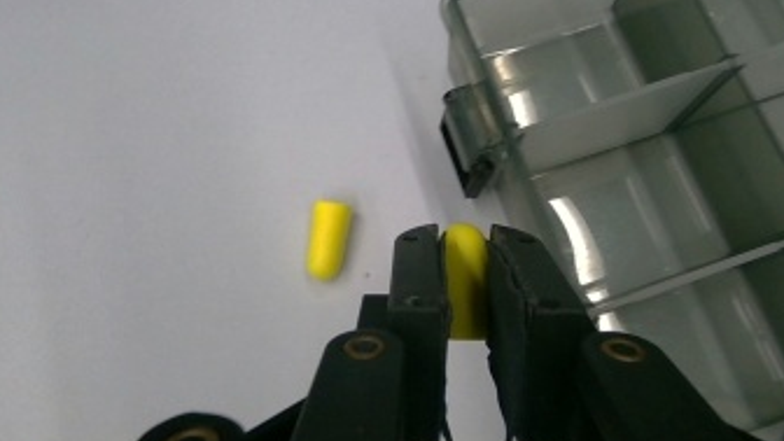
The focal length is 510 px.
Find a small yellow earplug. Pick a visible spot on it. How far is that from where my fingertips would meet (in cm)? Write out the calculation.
Where the fingertips would meet: pixel (452, 258), depth ~ 11.2 cm
Small yellow earplug: pixel (463, 285), depth ~ 9.0 cm
Forward = object depth - fingertip depth = 9.0 - 11.2 = -2.2 cm
Right of the fingertips ~ 0.0 cm
Down from the fingertips ~ 0.4 cm
Total distance = sqrt(forward**2 + right**2 + down**2) = sqrt((-2.2)**2 + 0.0**2 + 0.4**2) = 2.2 cm
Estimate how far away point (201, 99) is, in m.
0.184
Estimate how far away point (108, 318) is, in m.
0.165
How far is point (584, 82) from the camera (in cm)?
17.7
